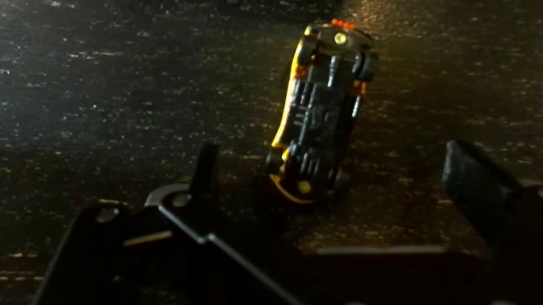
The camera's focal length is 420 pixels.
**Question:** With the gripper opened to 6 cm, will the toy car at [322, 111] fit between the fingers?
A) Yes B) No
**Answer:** A) Yes

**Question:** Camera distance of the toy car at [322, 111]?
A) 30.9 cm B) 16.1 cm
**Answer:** B) 16.1 cm

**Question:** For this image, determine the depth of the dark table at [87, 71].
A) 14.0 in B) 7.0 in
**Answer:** B) 7.0 in

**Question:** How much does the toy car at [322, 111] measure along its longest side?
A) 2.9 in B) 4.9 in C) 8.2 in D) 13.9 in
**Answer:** A) 2.9 in

